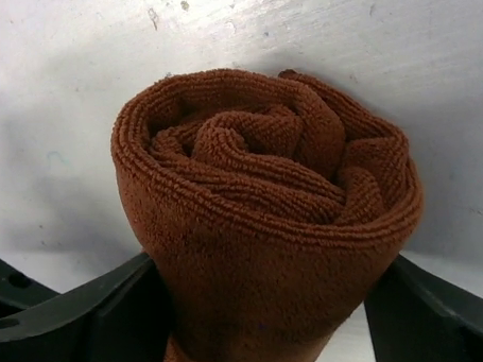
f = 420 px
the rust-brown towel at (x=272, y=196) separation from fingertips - 5.6 cm
